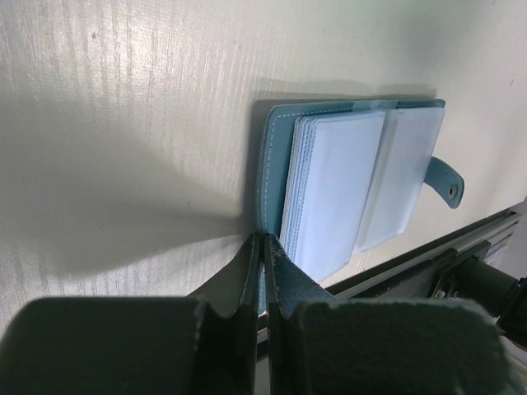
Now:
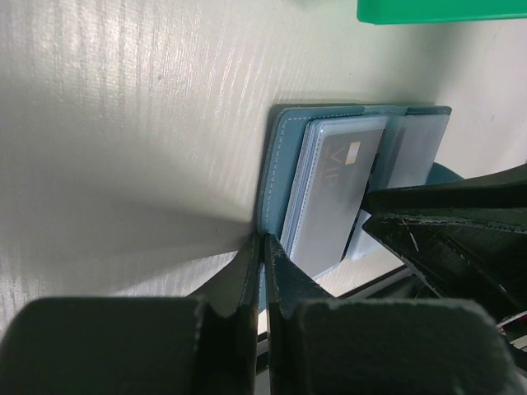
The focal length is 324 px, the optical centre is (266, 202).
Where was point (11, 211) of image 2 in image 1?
out of view
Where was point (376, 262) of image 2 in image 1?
[387, 244]
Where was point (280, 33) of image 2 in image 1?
out of view
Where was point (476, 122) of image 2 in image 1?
[491, 87]
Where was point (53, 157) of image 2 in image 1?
out of view
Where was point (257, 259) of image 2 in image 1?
on the gripper
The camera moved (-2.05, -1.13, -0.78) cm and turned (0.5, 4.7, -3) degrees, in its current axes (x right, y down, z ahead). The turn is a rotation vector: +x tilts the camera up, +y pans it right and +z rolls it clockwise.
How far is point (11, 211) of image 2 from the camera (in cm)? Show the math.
Same point in image 1: out of view, so can't triangulate
Depth: about 7.9 cm
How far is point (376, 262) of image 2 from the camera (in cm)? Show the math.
Same point in image 1: (387, 244)
Lens distortion: small
Without the rotation = (387, 244) rotated by (-0.5, -4.7, 3) degrees = (355, 251)
Disparity in x = 355 - 376 = -21 px
Pixels from centre = 355 - 266 = 89 px
Depth = (focal length * move right - pixels from centre * move ahead) / disparity = (324 * (-2.05) - 89 * (-0.78)) / (-21) = (-664.2 - (-69.42)) / (-21) = -594.78 / (-21) = 28.3 cm
